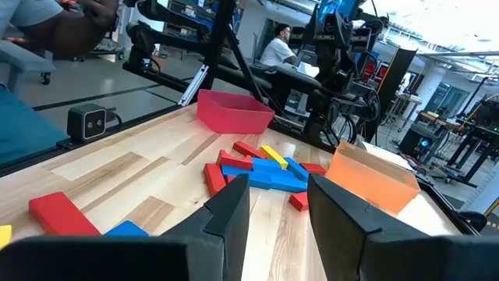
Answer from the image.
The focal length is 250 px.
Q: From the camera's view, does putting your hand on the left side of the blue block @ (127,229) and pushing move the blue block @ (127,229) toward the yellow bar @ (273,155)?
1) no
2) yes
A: 2
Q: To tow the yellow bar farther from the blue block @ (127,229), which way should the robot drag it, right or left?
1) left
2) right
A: 2
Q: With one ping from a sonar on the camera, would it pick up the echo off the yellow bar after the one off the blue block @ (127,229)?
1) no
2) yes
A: 2
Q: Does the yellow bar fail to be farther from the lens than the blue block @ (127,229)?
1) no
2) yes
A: 1
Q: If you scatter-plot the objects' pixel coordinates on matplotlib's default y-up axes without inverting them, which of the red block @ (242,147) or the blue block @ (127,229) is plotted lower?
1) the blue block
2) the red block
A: 2
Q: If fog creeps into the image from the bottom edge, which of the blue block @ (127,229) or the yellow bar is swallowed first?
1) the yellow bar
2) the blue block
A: 2
